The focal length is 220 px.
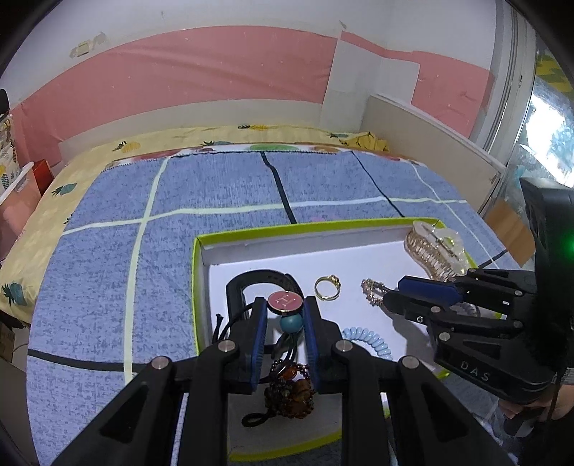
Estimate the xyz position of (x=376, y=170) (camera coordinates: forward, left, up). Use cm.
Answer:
(35.0, -16.3, 13.4)

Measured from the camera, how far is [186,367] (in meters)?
0.068

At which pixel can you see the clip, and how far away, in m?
[373, 292], 0.173 m

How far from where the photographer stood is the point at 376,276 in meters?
0.192

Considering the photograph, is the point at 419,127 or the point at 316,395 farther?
the point at 419,127

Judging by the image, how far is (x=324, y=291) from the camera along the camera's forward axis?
0.174 m

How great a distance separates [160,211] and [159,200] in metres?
0.023

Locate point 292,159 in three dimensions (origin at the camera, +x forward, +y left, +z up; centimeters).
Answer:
(32.5, -1.3, 13.5)

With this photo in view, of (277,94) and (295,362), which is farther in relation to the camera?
(277,94)

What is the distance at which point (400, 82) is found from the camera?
0.875 metres

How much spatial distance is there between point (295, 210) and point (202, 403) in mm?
217

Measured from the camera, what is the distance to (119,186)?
0.785 feet

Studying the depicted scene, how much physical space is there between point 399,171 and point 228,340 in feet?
1.408

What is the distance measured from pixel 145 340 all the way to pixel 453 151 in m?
1.120

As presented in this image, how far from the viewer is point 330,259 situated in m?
0.199

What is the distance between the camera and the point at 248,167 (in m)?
0.293

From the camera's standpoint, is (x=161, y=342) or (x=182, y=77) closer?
(x=161, y=342)

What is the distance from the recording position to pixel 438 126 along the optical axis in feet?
2.388
